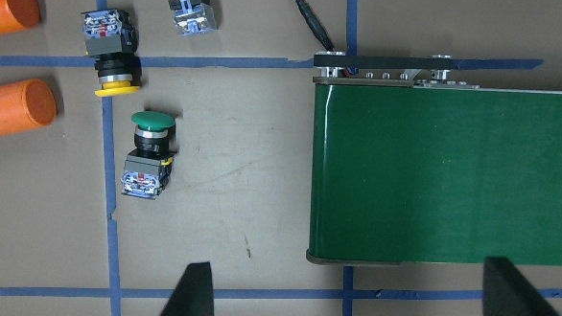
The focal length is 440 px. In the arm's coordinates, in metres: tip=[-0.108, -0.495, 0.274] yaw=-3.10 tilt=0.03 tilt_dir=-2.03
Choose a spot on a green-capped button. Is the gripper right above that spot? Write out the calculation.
Green-capped button: at (150, 121)
Spot straight below the gripper: (322, 158)
Gap right in the image ≈ -0.156 m
Gap up in the image ≈ 0.031 m
Image right, in the arm's axes = (cos(yaw), sin(yaw)) = (cos(-3.10), sin(-3.10)) = (-0.999, -0.042)
Image up, in the arm's axes = (-sin(yaw), cos(yaw)) = (0.042, -0.999)
Move = gap right × image right + gap up × image up = -0.156 × (-0.999, -0.042) + 0.031 × (0.042, -0.999) = (0.157, -0.024) m
New position = tip + move = (-0.108, -0.495) + (0.157, -0.024) = (0.049, -0.519) m
Length of the move = √(0.157² + (-0.024)²) = 0.159 m
Lined up (within 0.02 m)? 0.159 ≥ 0.02, so no
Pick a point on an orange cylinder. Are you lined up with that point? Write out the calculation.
Orange cylinder: at (29, 108)
Spot straight below the gripper: (322, 158)
Gap right in the image ≈ -0.259 m
Gap up in the image ≈ 0.045 m
Image right, in the arm's axes = (cos(yaw), sin(yaw)) = (cos(-3.10), sin(-3.10)) = (-0.999, -0.042)
Image up, in the arm's axes = (-sin(yaw), cos(yaw)) = (0.042, -0.999)
Move = gap right × image right + gap up × image up = -0.259 × (-0.999, -0.042) + 0.045 × (0.042, -0.999) = (0.261, -0.034) m
New position = tip + move = (-0.108, -0.495) + (0.261, -0.034) = (0.153, -0.529) m
Length of the move = √(0.261² + (-0.034)²) = 0.263 m
Lined up (within 0.02 m)? 0.263 ≥ 0.02, so no
